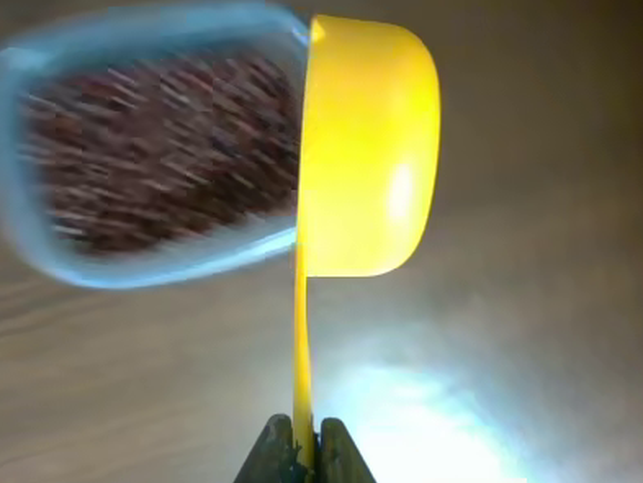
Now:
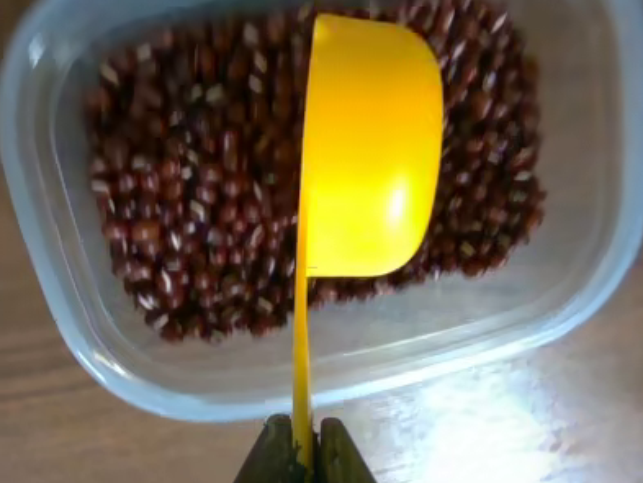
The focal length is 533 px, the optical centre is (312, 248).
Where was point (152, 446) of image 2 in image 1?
[82, 371]
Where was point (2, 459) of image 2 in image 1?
out of view
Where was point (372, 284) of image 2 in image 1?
[216, 223]
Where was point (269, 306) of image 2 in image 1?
[149, 234]
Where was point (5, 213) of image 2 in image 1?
out of view
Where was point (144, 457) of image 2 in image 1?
[77, 381]
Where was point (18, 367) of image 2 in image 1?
out of view
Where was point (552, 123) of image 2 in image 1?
hidden
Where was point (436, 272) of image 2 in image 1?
[256, 214]
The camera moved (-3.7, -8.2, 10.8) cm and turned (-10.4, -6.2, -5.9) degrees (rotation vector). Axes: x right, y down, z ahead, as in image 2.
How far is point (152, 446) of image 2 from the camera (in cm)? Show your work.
In image 1: (82, 371)
Lens distortion: small
Corrected for the turn = (82, 371) rotated by (10.4, 6.2, 5.9) degrees = (146, 250)
Disparity in y = 250 − 446 = -196 px
Pixels from centre = 250 − 248 = 2 px
Depth = (focal length × move down − pixels from centre × move ahead) ÷ disparity = (533 × (-8.2) − 2 × 10.8) ÷ (-196) = (-4370.6 − 21.6) ÷ (-196) = -4392.2 ÷ (-196) = 22.4 cm
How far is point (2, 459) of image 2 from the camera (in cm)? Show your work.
In image 1: out of view, so can't triangulate
Depth by eye ≈ 21.4 cm
